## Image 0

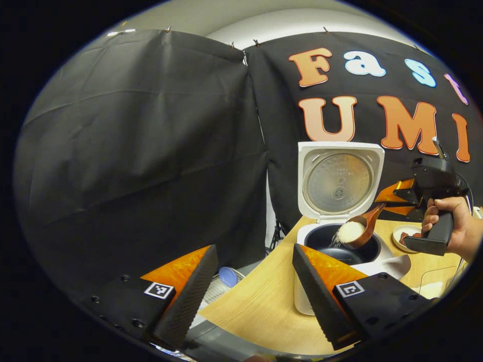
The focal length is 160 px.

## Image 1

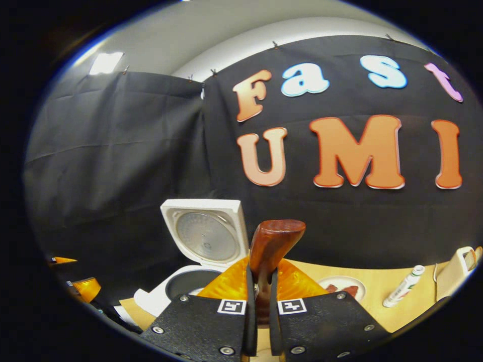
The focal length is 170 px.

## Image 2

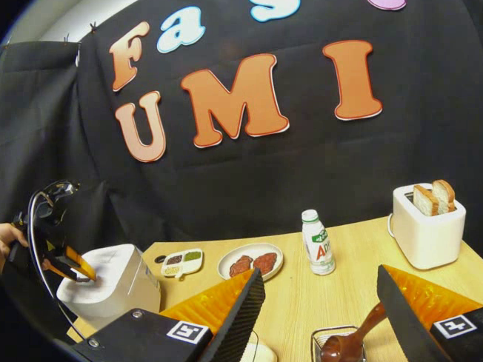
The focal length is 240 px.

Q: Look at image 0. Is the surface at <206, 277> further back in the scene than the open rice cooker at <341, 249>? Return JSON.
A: {"answer": false}
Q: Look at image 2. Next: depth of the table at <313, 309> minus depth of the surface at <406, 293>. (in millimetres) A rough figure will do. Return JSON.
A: {"answer_mm": 335}
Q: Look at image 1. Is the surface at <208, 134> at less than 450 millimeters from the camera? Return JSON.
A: {"answer": false}
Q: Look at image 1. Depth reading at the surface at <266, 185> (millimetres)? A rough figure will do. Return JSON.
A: {"answer_mm": 755}
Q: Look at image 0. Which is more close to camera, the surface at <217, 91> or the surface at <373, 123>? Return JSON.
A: {"answer": "surface at <373, 123>"}
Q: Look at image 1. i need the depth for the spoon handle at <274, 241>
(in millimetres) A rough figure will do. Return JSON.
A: {"answer_mm": 83}
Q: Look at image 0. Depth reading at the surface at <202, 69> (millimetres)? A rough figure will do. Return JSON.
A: {"answer_mm": 640}
